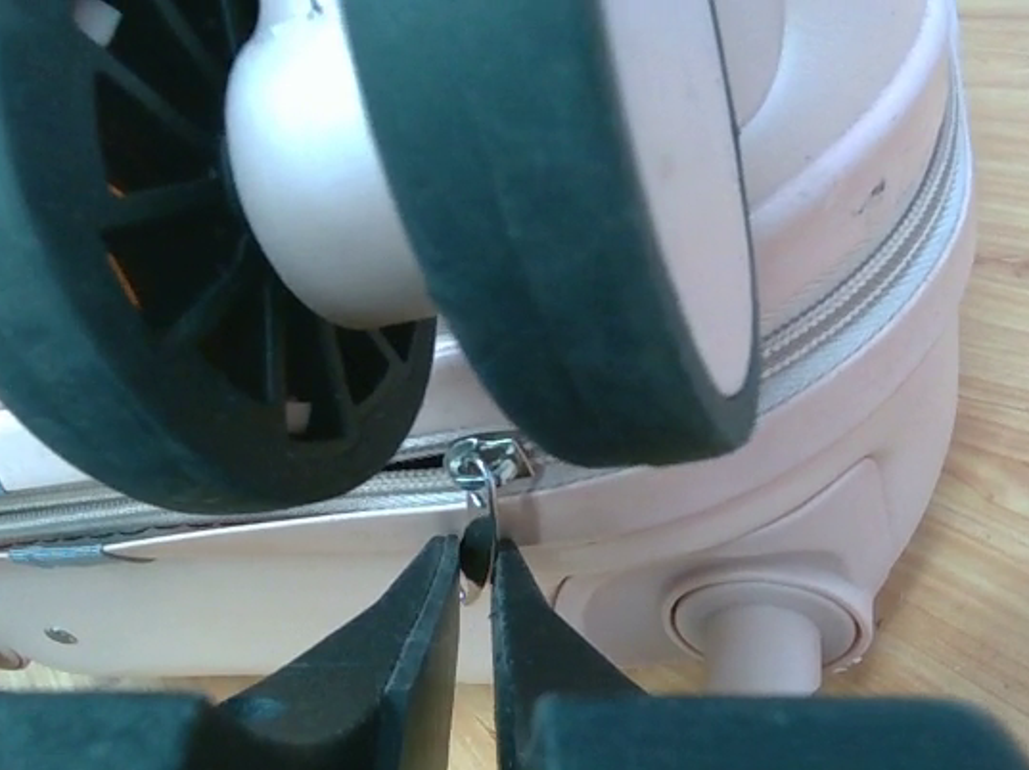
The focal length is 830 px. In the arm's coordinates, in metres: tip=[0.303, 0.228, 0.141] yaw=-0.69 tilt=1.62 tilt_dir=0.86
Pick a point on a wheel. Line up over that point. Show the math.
Wheel: pixel (227, 405)
Spot straight below the gripper: (471, 557)
Error right in the picture ≈ 0.013 m (measured parallel to the ground, though from here the point appears left of the landing spot)
Error up in the picture ≈ -0.040 m (measured parallel to the ground, though from here the point appears above the landing spot)
Picture right, in the arm's axes = (cos(yaw), sin(yaw)) = (cos(-0.69), sin(-0.69)) = (0.771, -0.637)
Picture up, in the arm's axes = (-sin(yaw), cos(yaw)) = (0.637, 0.771)
Move = error right × picture right + error up × picture up = 0.013 × (0.771, -0.637) + (-0.040) × (0.637, 0.771) = (-0.015, -0.039) m
Target = tip + move = (0.303, 0.228) + (-0.015, -0.039) = (0.288, 0.189) m
Length of the move = √((-0.015)² + (-0.039)²) = 0.042 m
Lined up already (within 0.02 m)? 0.042 ≥ 0.02, so no
